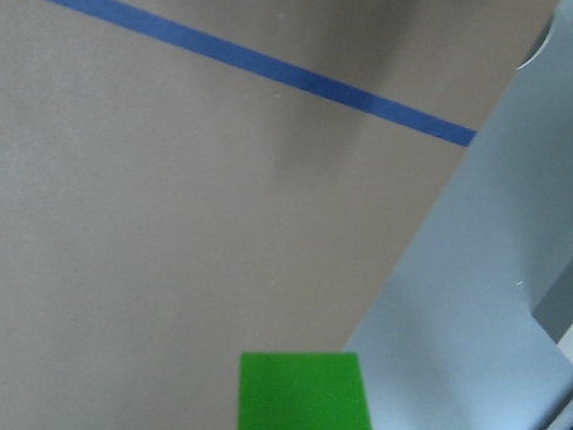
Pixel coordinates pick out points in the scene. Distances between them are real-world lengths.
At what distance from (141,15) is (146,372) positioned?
0.216 metres

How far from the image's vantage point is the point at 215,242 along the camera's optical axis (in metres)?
0.316

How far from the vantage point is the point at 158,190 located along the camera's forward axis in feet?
0.960

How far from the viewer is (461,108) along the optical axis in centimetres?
30.1

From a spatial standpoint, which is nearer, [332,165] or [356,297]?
[332,165]

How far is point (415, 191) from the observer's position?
323mm

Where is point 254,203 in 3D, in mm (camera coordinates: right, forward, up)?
(-17, 307, 6)

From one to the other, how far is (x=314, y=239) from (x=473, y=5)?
143 millimetres

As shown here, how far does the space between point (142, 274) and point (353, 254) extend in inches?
4.72

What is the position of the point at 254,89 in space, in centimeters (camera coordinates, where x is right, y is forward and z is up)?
(-1.5, 27.4, 6.0)

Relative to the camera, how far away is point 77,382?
1.153ft

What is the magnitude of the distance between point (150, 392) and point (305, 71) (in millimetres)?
224

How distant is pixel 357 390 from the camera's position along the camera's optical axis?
0.142 meters

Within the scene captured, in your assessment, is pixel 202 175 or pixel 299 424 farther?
pixel 202 175

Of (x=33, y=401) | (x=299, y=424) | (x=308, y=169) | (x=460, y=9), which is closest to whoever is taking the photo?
(x=299, y=424)

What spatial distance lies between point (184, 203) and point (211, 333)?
0.304 ft

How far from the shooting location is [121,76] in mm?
258

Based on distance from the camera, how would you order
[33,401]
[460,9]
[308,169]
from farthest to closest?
[33,401] > [308,169] > [460,9]

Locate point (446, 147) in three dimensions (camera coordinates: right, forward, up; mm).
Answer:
(85, 311, 36)

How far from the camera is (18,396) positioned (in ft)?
1.145

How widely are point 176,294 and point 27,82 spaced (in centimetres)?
14.1

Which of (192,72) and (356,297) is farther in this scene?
(356,297)

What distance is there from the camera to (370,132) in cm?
29.8
